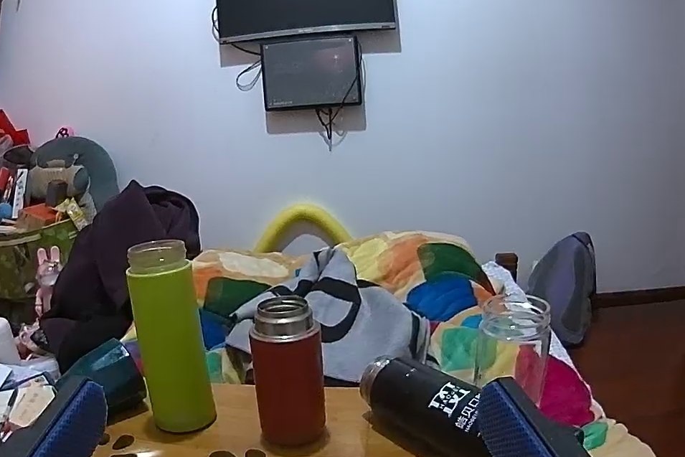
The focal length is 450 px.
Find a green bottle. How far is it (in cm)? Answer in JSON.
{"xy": [161, 285], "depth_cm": 37.3}
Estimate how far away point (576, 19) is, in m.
1.477
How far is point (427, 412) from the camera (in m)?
0.334
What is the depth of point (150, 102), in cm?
189.9
